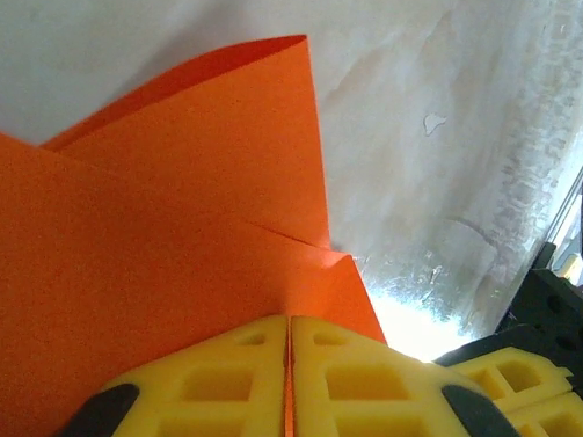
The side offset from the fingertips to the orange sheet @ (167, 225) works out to 0.7 inches left.
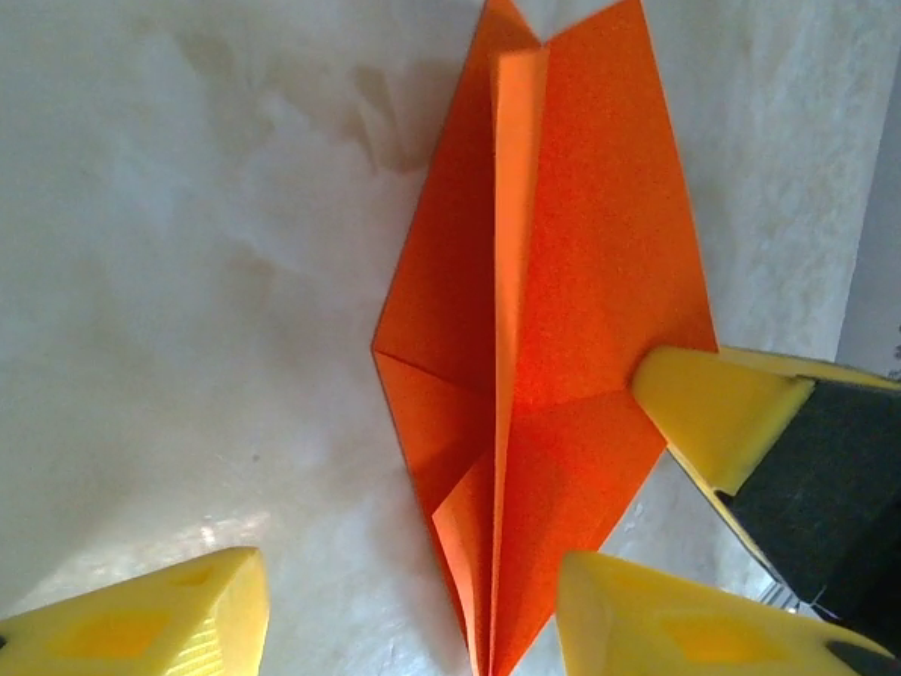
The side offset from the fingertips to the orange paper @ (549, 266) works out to 1.4 inches right.
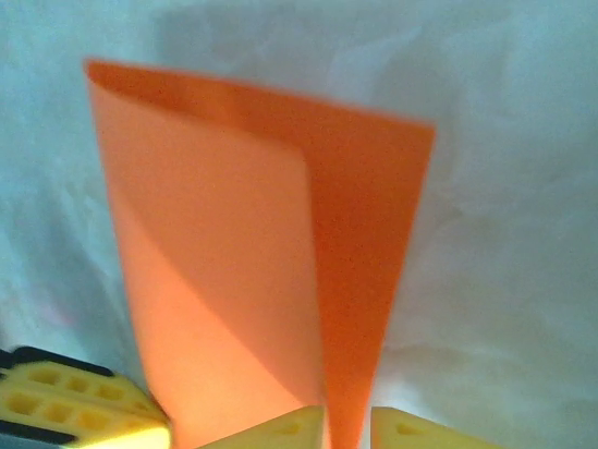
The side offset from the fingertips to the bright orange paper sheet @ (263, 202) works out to 0.8 inches left.
